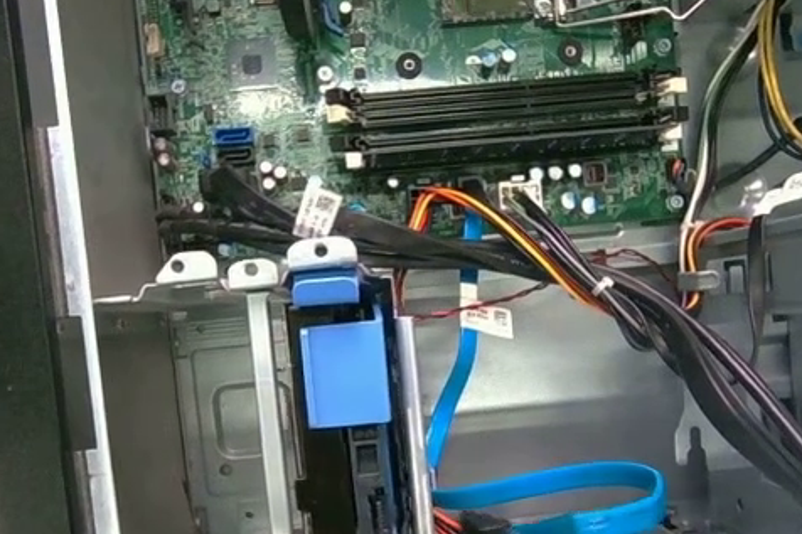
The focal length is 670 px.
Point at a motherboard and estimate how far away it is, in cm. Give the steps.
Location: (390, 64)
Opposite edges: (145, 78), (673, 78)
Size in the image = 673 - 145 = 528 px
Actual size ≈ 23.8 cm
Depth = focal length × actual size / size in the image = 670 × 23.8 / 528 = 30.2 cm
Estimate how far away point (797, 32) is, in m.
0.319
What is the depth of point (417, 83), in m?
0.306
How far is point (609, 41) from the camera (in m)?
0.308
